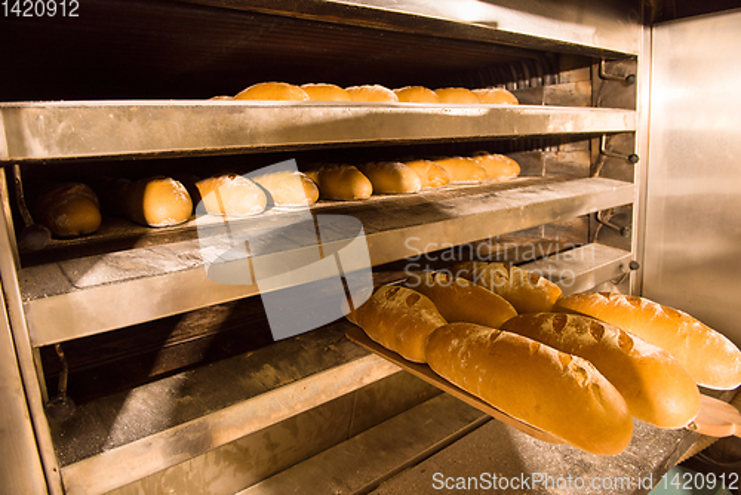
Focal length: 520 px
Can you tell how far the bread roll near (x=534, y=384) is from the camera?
62.5 cm

